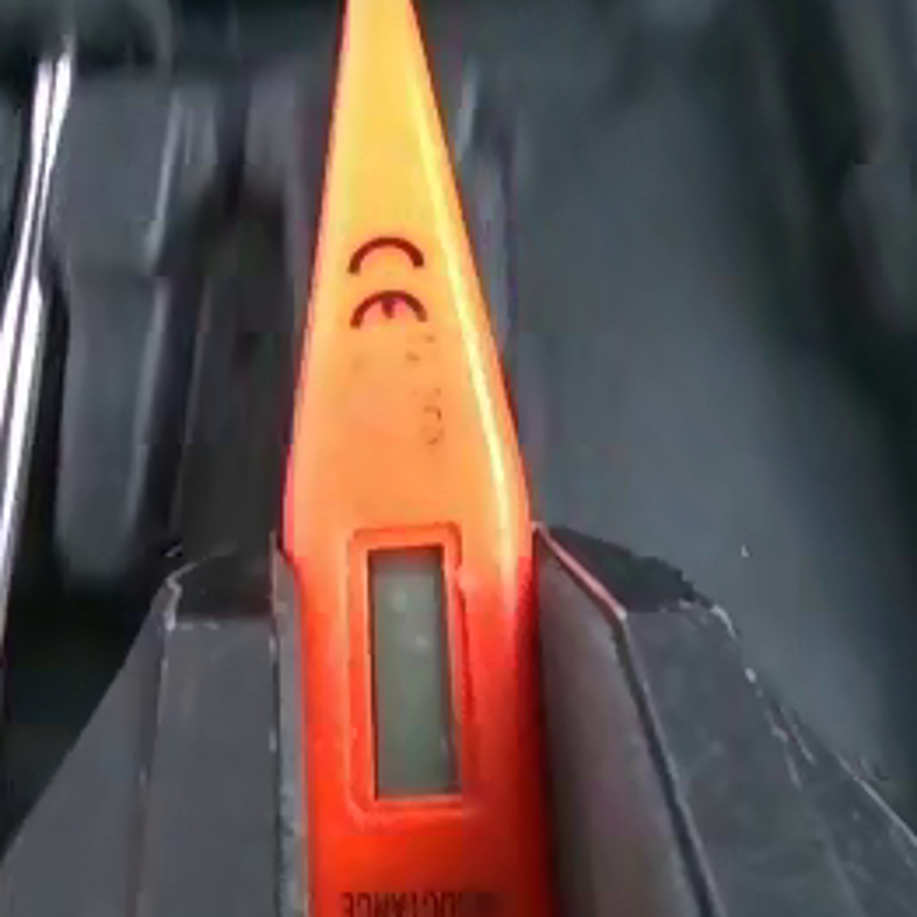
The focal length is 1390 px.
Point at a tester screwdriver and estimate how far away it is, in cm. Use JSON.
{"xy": [390, 505], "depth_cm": 9.1}
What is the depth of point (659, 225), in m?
0.129
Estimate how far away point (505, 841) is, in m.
0.083
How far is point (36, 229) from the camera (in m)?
0.126
